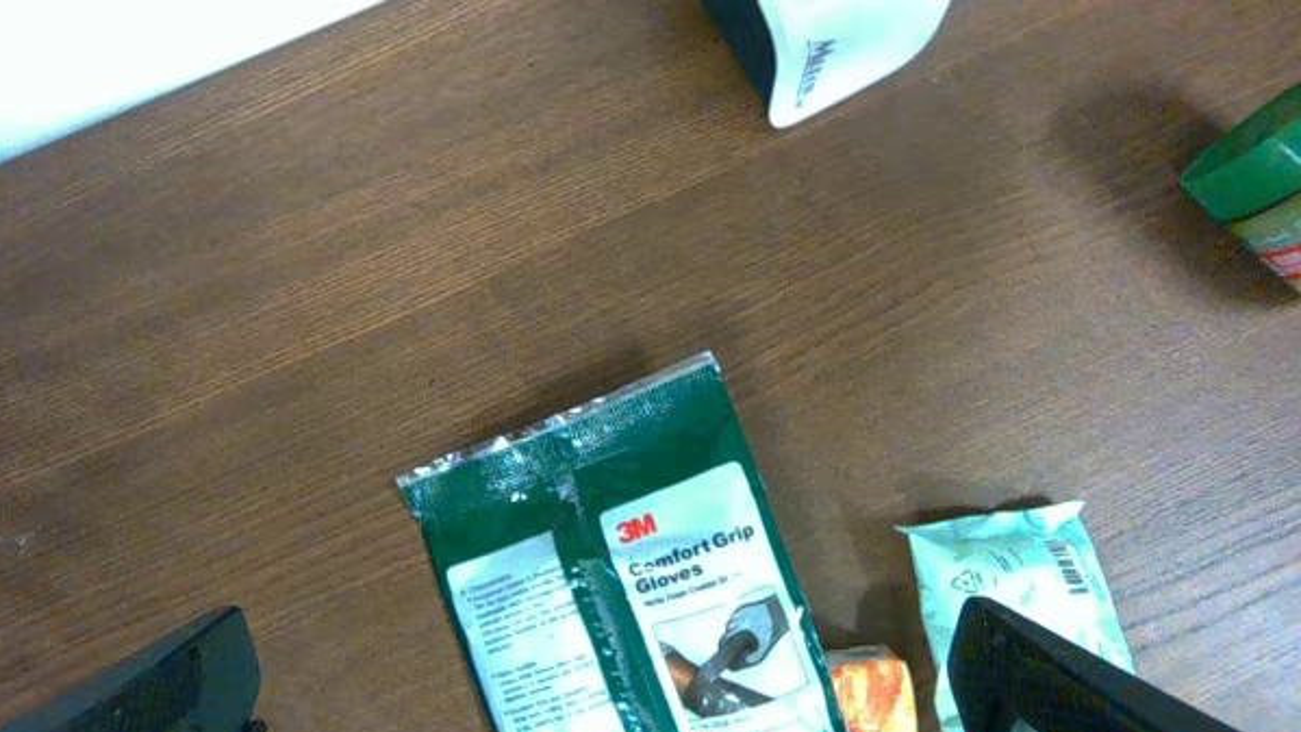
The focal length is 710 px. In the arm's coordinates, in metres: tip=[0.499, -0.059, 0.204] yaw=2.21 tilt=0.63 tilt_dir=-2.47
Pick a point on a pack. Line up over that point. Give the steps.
Pack: pixel (622, 594)
Spot straight below the gripper: (613, 559)
Gap right in the image ≈ 0.004 m
Gap up in the image ≈ -0.013 m
Image right, in the arm's axes = (cos(yaw), sin(yaw)) = (cos(2.21), sin(2.21)) = (-0.597, 0.803)
Image up, in the arm's axes = (-sin(yaw), cos(yaw)) = (-0.803, -0.597)
Move = gap right × image right + gap up × image up = 0.004 × (-0.597, 0.803) + (-0.013) × (-0.803, -0.597) = (0.008, 0.011) m
Goal = tip + move = (0.499, -0.059) + (0.008, 0.011) = (0.507, -0.048) m
Length of the move = √(0.008² + 0.011²) = 0.014 m
Lined up to begin with (within 0.02 m)? 0.014 < 0.02, so yes
